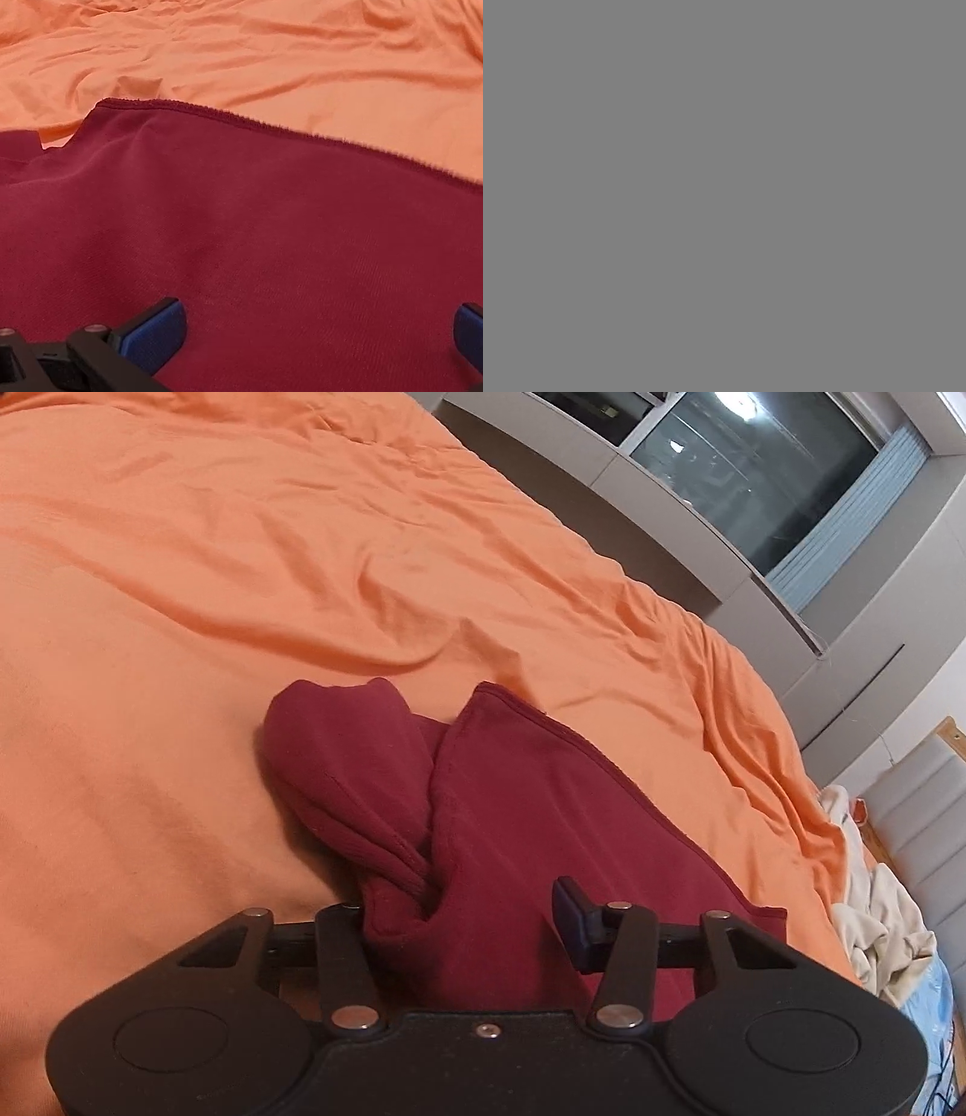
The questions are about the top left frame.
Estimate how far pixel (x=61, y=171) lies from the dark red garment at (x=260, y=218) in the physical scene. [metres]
~0.159 metres
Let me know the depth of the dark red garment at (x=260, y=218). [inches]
~9.4 inches
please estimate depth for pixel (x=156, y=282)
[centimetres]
~19.1 centimetres
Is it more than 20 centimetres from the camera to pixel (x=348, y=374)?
no
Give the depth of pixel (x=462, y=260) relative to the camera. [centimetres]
~19.9 centimetres
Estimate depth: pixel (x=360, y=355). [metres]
~0.152 metres
